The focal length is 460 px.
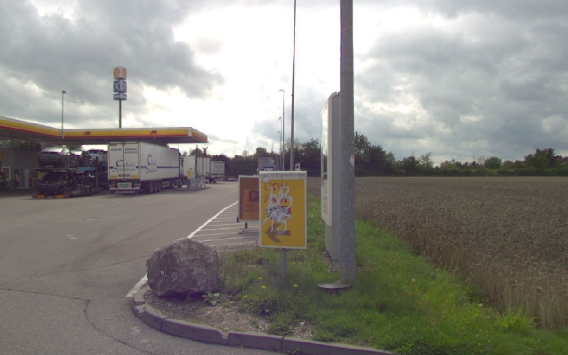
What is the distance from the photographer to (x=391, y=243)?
9135mm

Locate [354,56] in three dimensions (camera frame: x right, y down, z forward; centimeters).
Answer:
(86, -145, 589)

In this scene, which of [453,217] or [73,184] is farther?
[73,184]

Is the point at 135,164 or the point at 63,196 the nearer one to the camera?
the point at 63,196

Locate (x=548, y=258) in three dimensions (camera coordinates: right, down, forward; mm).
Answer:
(3659, 1099, 7119)

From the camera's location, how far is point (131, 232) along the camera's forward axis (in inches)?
477

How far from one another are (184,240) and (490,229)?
635 cm

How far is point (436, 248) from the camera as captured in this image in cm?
872

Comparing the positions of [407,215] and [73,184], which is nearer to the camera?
[407,215]

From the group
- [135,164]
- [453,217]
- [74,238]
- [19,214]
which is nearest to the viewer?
[453,217]

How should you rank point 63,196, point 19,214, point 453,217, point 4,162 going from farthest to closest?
point 4,162
point 63,196
point 19,214
point 453,217

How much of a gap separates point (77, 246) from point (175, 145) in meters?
43.0

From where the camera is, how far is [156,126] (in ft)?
137

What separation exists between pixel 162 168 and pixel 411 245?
110 feet

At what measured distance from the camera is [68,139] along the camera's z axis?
137ft

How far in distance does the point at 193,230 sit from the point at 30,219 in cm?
751

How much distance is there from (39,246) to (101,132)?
34972mm

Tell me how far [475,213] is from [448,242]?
4720 millimetres

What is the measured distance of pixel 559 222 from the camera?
406 inches

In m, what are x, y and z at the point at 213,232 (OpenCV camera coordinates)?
(-1.91, 1.45, 12.41)

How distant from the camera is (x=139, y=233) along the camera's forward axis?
1188 centimetres

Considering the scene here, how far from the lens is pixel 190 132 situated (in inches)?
1653

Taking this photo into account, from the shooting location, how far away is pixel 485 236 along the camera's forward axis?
8064 mm
